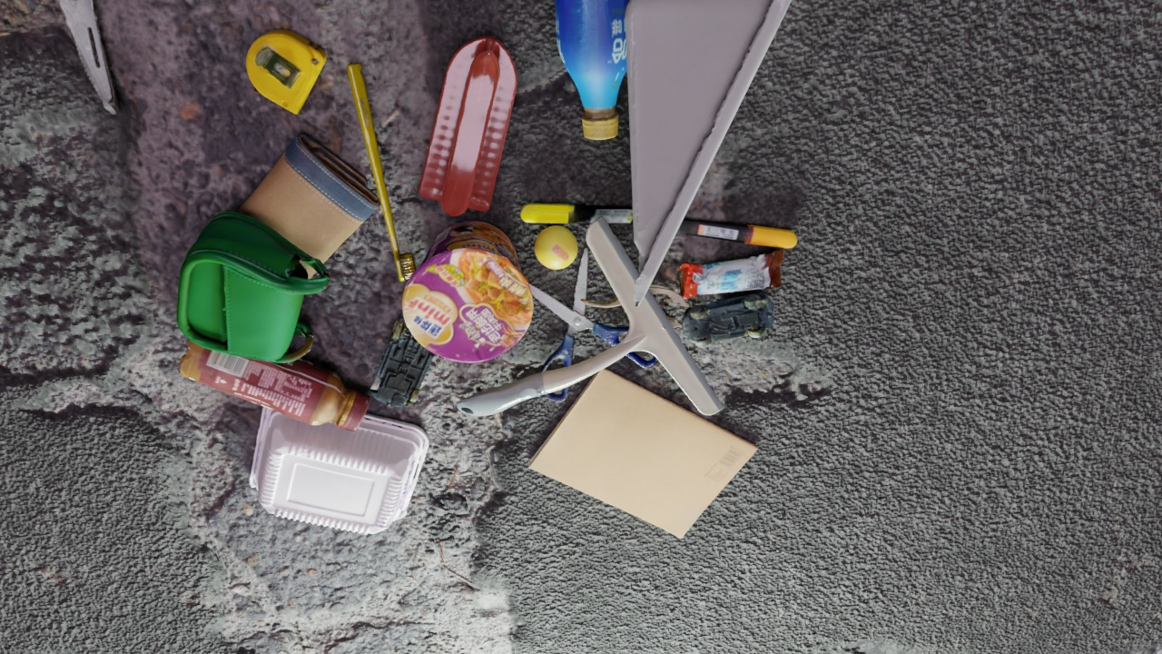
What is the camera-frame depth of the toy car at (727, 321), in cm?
82.3
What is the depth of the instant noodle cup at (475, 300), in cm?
75.0
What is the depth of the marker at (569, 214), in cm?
77.0
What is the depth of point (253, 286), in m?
0.709
